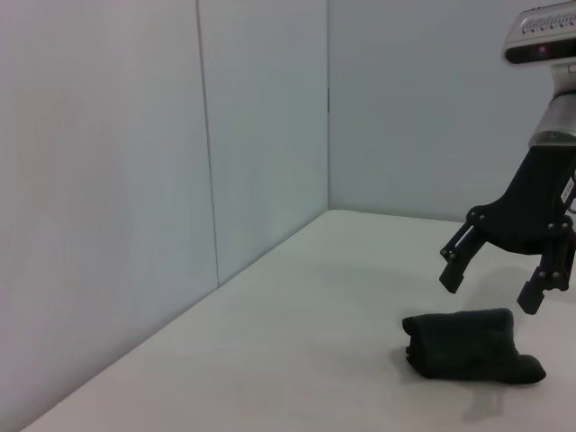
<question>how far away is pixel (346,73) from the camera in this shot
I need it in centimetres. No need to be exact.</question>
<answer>Approx. 96 cm</answer>
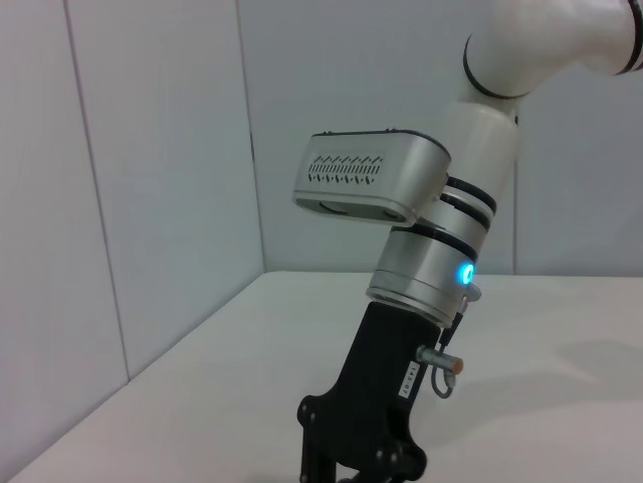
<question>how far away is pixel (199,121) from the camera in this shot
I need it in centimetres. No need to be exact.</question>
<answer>Approx. 80 cm</answer>
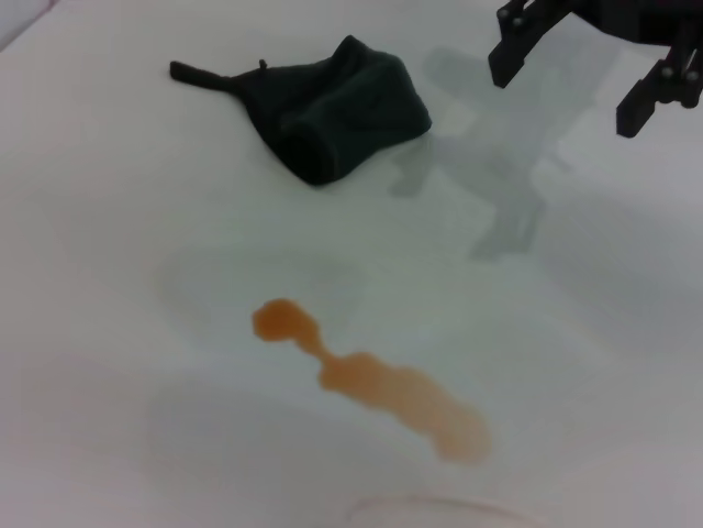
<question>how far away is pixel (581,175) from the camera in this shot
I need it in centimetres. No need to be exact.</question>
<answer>Approx. 45 cm</answer>
